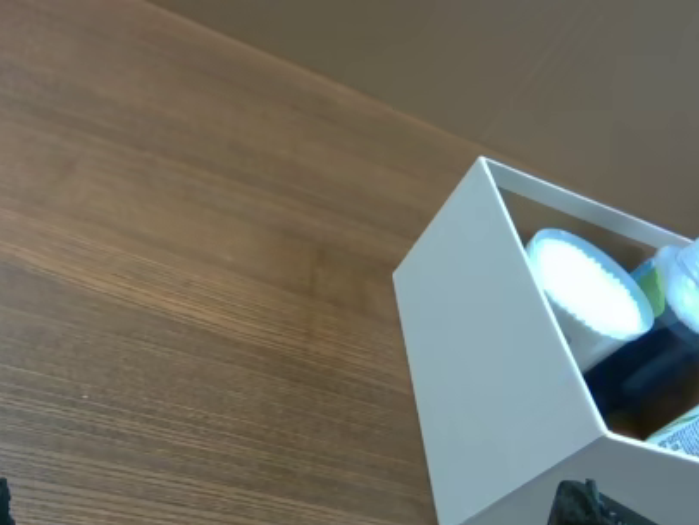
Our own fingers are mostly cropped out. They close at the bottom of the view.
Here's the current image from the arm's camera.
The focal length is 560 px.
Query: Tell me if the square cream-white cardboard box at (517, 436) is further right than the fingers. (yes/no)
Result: Yes
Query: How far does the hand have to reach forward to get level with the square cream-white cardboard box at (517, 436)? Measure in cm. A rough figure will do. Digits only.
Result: 12
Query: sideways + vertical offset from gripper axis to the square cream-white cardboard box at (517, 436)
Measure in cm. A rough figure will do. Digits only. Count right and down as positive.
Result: 10, 8
